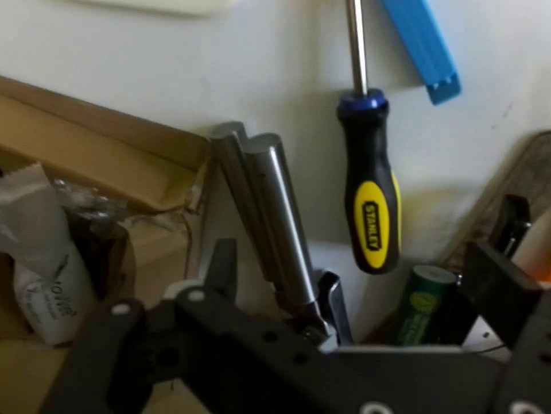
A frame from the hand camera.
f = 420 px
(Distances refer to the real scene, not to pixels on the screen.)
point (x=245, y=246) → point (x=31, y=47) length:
16 cm
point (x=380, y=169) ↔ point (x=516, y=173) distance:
6 cm
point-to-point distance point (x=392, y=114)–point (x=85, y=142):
16 cm
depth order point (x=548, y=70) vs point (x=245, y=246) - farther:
Point (x=245, y=246)
